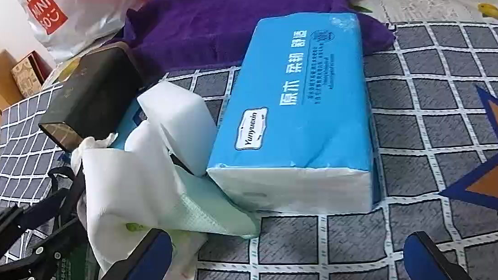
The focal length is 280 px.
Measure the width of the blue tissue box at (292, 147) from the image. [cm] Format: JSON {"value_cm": 8.5}
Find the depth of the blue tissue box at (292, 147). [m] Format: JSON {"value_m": 0.141}
